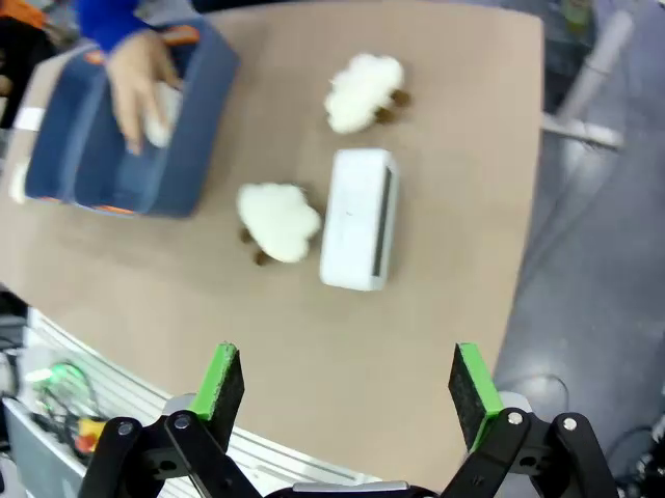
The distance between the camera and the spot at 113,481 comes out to 7 cm.
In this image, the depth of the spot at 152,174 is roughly 50 cm.
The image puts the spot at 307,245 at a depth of 41 cm.
